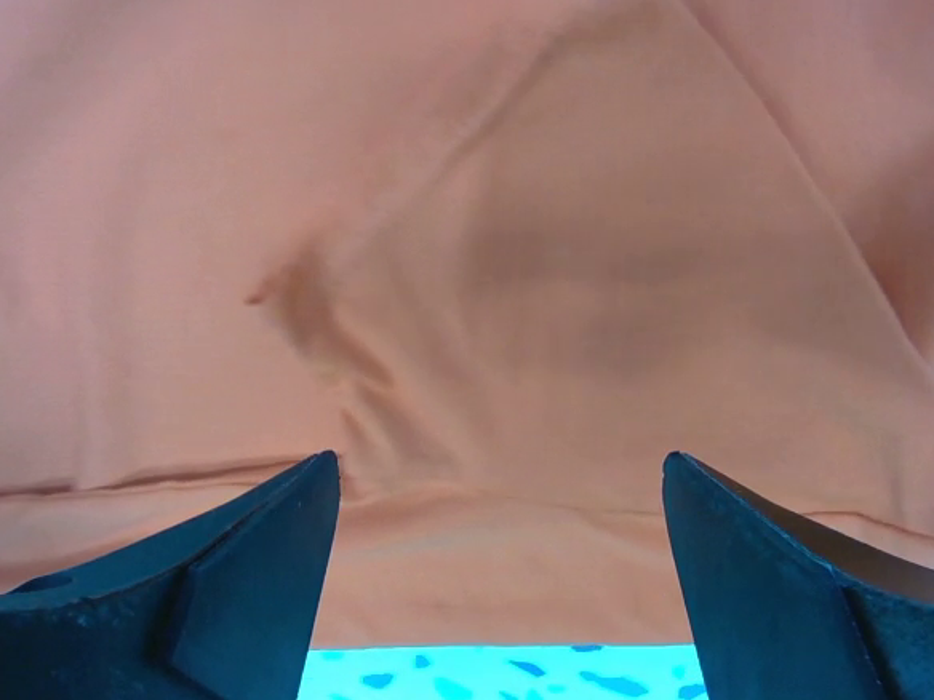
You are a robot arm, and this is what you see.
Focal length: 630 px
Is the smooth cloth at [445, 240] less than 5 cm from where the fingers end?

no

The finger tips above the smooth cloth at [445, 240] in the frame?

no

